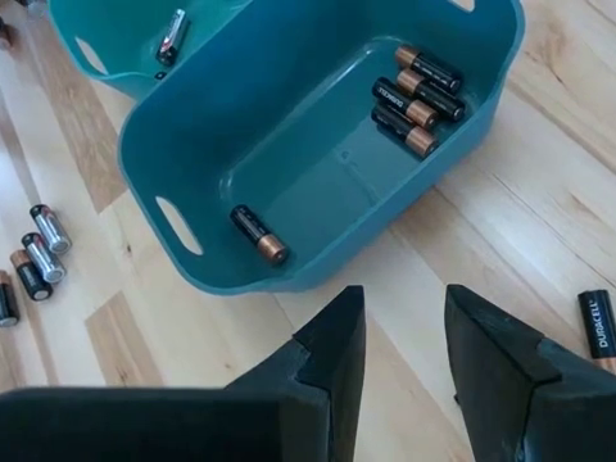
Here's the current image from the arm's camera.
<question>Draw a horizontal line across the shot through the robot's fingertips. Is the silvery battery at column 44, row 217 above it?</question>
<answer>Yes.</answer>
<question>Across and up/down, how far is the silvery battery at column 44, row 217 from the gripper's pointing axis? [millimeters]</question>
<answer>To line the gripper up with the silvery battery at column 44, row 217 in its own frame, it should move 270 mm to the left and 48 mm down.</answer>
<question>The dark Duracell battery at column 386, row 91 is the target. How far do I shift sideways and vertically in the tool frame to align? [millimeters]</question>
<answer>The gripper should go 5 mm to the right and 49 mm up.</answer>
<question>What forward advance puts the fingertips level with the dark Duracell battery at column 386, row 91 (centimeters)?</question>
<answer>Roughly 18.8 cm ahead of the tips.</answer>
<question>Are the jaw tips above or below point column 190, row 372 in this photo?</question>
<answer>In the photo, the jaw tips are above point column 190, row 372.</answer>
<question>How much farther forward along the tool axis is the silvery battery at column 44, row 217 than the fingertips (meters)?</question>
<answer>Approximately 0.223 m.</answer>
